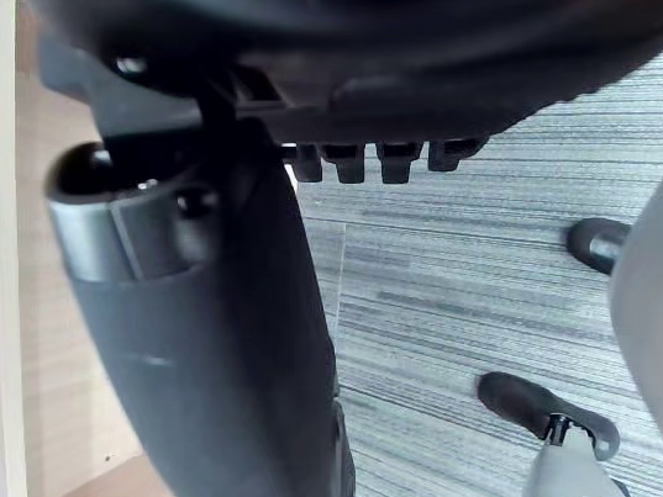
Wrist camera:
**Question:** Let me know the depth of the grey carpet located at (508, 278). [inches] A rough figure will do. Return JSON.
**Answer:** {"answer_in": 21}

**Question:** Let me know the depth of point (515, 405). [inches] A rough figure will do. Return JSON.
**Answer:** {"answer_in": 21}

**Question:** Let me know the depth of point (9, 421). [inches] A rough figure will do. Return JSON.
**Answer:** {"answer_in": 15}

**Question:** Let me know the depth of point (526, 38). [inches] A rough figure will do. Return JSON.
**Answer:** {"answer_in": 2}

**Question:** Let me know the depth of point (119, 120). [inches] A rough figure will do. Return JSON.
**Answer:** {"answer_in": 2}

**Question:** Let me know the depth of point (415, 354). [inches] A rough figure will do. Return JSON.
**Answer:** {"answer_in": 25}

